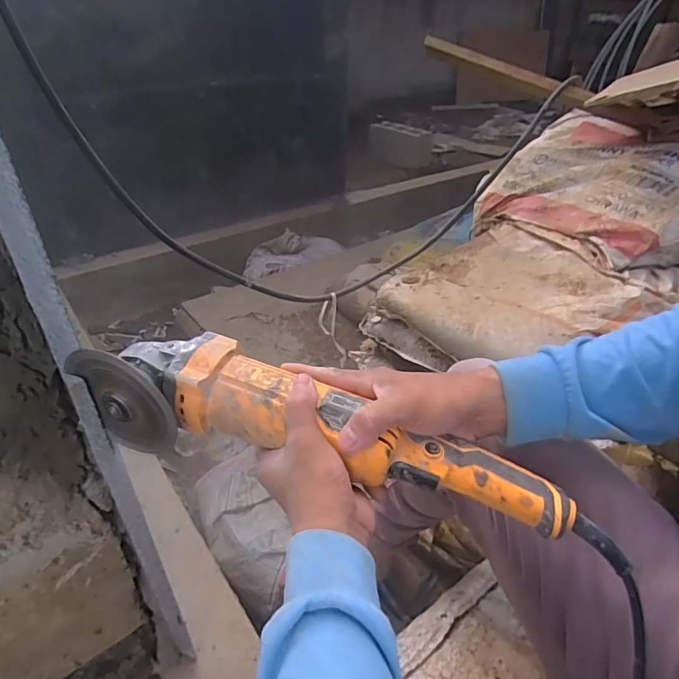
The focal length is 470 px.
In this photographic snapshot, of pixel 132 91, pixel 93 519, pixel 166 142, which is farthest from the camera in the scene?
pixel 166 142

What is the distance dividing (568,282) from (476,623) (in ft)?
1.58

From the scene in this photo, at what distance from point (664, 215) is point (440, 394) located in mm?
592

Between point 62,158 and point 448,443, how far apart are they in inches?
62.51

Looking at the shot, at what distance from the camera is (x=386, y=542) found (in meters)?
0.70

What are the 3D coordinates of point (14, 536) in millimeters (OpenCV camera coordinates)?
(-310, 188, 451)

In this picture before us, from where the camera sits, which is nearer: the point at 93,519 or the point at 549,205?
the point at 93,519

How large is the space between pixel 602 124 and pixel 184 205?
1693 mm

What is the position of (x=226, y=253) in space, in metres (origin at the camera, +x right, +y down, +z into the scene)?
(-0.478, -0.362, 1.996)

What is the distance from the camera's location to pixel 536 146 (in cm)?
98.0

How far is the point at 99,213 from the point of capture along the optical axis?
166.1cm

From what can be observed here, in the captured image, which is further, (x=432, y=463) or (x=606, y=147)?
(x=606, y=147)

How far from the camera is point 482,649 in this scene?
556mm

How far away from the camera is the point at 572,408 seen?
0.36 meters

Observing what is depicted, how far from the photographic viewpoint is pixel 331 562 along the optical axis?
0.28 meters

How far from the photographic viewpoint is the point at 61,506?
1.547 feet

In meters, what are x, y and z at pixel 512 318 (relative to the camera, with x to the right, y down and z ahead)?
(0.236, -0.029, 0.642)

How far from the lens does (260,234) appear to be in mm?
2066

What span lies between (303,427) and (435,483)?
0.346ft

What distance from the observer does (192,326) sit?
1.51 meters

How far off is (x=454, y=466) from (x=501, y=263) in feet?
1.76

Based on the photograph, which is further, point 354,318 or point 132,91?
point 132,91

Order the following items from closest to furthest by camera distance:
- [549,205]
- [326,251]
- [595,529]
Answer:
1. [595,529]
2. [549,205]
3. [326,251]
